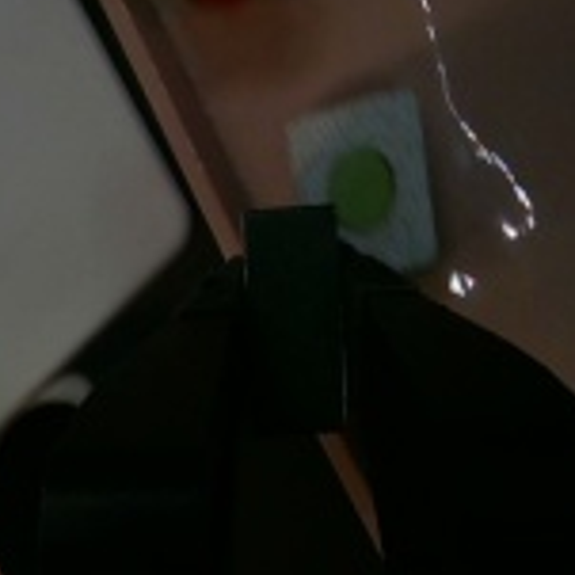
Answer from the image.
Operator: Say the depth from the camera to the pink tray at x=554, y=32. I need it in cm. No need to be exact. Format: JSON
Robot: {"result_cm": 17}
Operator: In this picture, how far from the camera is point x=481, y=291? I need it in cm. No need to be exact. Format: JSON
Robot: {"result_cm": 18}
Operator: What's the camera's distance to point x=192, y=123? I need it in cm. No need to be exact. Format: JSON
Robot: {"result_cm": 18}
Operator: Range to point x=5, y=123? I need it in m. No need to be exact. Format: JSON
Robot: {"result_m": 0.19}
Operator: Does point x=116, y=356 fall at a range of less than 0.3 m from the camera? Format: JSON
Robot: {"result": true}
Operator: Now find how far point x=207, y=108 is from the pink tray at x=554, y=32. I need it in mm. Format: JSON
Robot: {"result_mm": 103}
